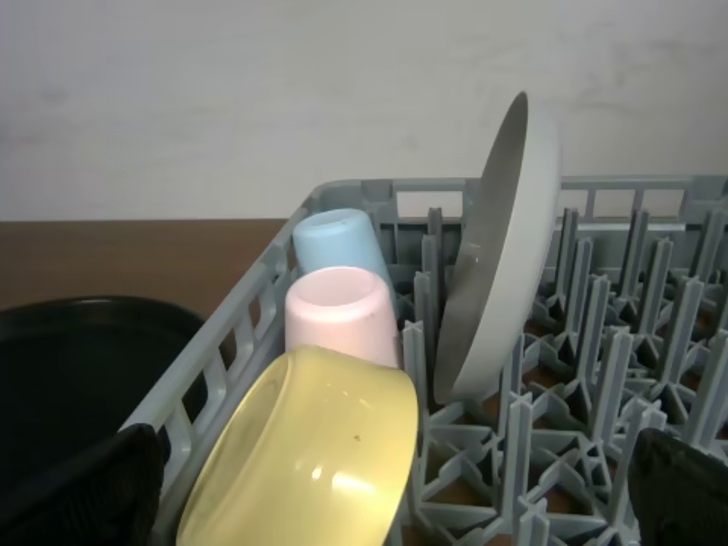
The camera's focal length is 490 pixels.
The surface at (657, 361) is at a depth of 320 mm.
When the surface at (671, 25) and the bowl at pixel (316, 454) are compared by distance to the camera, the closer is the bowl at pixel (316, 454).
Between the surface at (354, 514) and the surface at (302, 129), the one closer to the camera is the surface at (354, 514).
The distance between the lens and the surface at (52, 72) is 634 mm.
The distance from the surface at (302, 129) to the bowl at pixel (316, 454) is 512 mm.
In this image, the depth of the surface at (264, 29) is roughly 562 mm.
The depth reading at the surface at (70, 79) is 634 mm.
